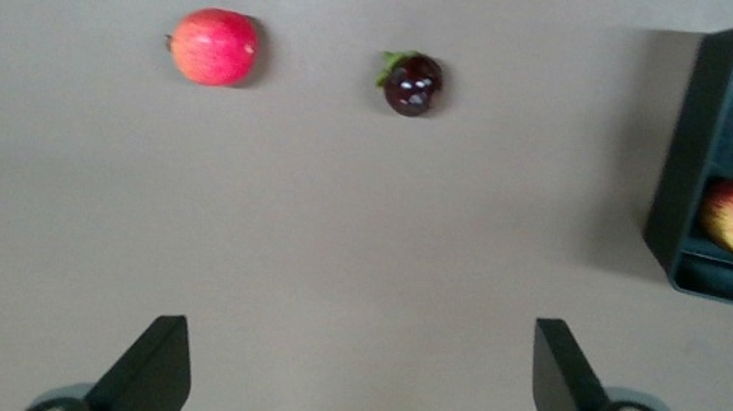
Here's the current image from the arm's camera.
In camera terms, does the TCP go up or down to point at the dark berry-like fruit at pixel x=411, y=79?
Answer:
up
With depth held fixed, what translation aligns the gripper with the pinkish-red round fruit at pixel x=213, y=44? (Unit: m)
Answer:
0.161 to the left and 0.105 up
Could you estimate how far the pinkish-red round fruit at pixel x=213, y=44 is from the camera? (Unit: m) Leave out the unit.
Answer:
0.542
Relative to where the hand is now, is the dark berry-like fruit at pixel x=411, y=79 left or right?
Answer:
right
How far is it, along the gripper's heading, from the fingertips to the dark berry-like fruit at pixel x=411, y=79? (Unit: m) Leave out the unit.
Answer:
0.394
